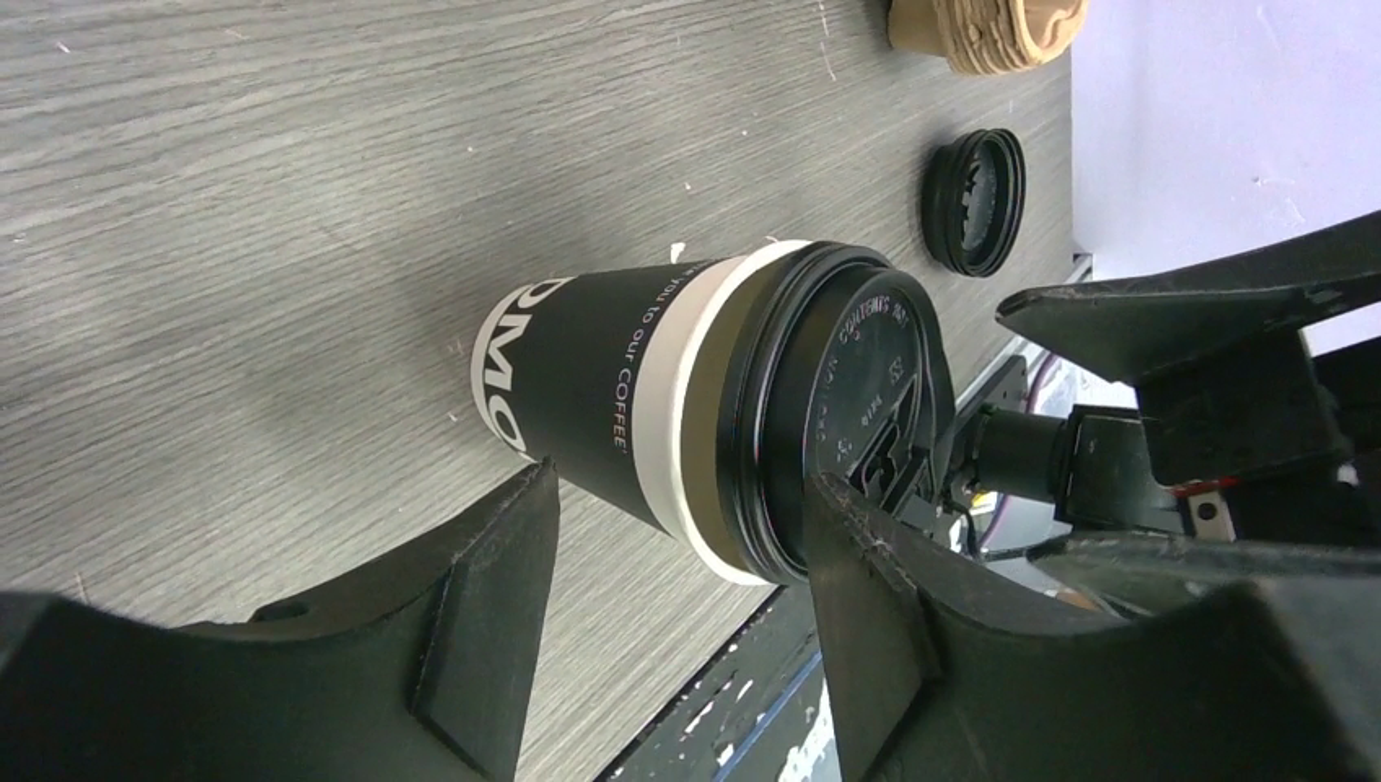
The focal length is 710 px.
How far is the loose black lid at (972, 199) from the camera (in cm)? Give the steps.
Real size ≈ 9.0 cm
Opposite edges: (972, 132), (972, 276)
Size in the image = 276 - 132 = 144 px
Distance from the camera = focal length * real size / size in the image = 710 * 9.0 / 144 = 44.4 cm
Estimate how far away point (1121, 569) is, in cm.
16.7
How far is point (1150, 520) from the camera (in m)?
0.419
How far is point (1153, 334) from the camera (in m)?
0.216
